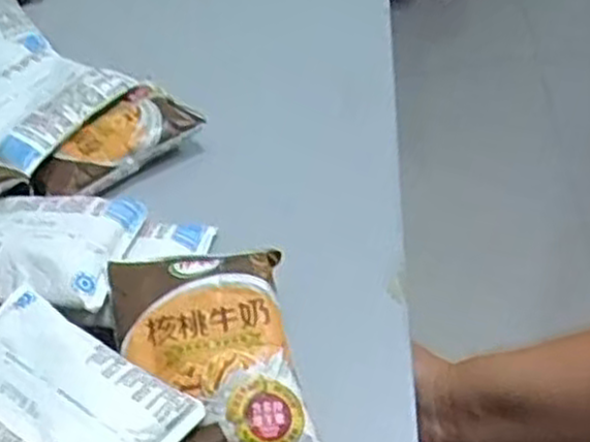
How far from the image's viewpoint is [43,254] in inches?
17.16

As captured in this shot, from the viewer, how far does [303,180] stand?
0.878 m

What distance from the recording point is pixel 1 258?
44.0 centimetres

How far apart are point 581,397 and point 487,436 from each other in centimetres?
6.0

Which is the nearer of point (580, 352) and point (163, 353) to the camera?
point (163, 353)

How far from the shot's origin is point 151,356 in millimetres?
409

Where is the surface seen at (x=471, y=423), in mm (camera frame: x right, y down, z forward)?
(108, 126, 498)

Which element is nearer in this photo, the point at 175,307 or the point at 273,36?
the point at 175,307

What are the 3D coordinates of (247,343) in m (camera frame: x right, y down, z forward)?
(-0.024, 0.063, 0.405)

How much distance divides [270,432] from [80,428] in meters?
0.091

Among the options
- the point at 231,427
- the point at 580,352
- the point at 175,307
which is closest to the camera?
the point at 231,427

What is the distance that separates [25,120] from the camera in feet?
1.781

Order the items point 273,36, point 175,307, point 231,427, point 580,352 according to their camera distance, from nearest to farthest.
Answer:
1. point 231,427
2. point 175,307
3. point 580,352
4. point 273,36

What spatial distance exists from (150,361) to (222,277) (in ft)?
0.196

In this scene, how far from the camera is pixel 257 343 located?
40.5cm

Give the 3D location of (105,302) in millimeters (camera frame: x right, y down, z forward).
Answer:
(-104, 45, 433)

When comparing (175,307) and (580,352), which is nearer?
(175,307)

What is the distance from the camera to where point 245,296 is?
0.423 m

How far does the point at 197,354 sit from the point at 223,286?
42 mm

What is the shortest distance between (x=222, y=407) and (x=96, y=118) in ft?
0.850

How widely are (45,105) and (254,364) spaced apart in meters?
0.267

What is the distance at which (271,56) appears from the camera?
0.834m

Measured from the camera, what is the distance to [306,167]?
2.846 feet
